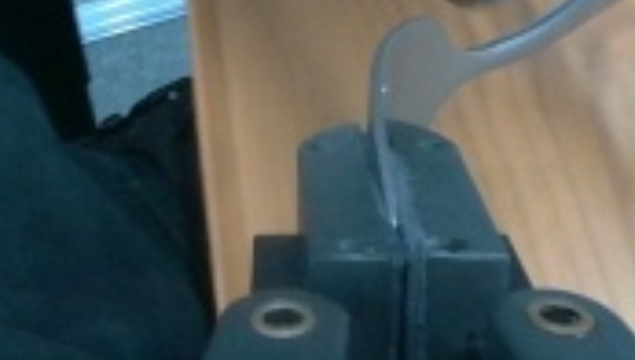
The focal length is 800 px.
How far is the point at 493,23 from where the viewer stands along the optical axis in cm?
28.1

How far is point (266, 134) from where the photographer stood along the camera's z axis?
0.895 feet

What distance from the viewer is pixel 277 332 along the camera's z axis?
0.072m

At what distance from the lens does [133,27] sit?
4.774 feet

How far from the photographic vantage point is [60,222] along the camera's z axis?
0.812 ft

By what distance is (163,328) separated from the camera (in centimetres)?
23.7

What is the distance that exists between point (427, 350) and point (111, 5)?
151.7cm

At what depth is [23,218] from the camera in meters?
0.238

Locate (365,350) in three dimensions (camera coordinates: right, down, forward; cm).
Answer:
(0.5, 1.8, 8.4)

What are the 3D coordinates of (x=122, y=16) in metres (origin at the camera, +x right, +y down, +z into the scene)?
(-0.366, -0.307, 1.479)

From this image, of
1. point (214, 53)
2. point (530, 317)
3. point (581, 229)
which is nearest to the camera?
point (530, 317)

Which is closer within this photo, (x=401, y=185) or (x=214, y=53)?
(x=401, y=185)

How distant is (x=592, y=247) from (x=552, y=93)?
0.058 metres

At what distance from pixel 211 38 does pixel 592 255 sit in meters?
0.160

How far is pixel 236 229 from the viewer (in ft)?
0.815

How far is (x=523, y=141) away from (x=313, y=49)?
0.086 metres

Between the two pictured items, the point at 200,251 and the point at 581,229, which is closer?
the point at 581,229

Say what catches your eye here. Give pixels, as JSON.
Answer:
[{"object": "metal utensil", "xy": [523, 38]}]
